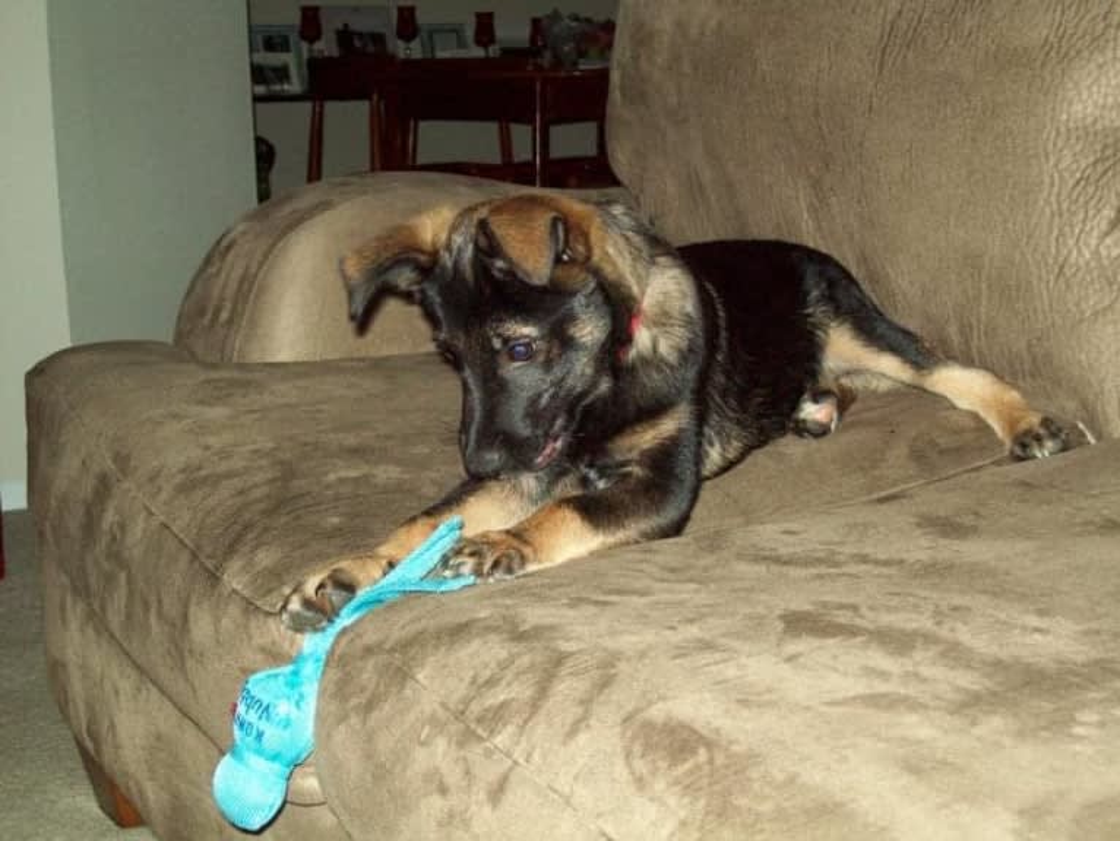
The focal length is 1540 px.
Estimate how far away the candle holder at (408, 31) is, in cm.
744.5
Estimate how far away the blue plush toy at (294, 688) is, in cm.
161.0
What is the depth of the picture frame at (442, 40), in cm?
791.8
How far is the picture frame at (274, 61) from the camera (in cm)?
732.8
